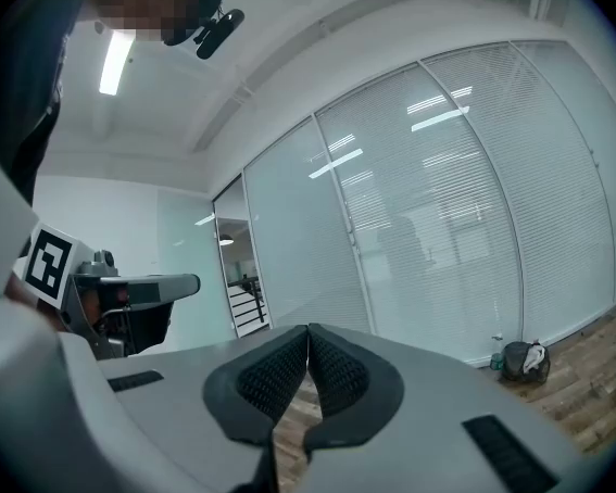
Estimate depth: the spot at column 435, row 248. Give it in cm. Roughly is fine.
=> Estimated at 89 centimeters.
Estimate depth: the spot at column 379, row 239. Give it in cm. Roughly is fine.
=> Estimated at 109 centimeters.
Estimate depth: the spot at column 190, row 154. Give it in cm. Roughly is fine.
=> Estimated at 236 centimeters.
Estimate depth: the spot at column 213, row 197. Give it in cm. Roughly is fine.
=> Estimated at 240 centimeters.
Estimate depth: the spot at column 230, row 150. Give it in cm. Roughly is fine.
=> Estimated at 211 centimeters.
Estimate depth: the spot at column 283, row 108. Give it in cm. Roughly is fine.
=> Estimated at 153 centimeters.
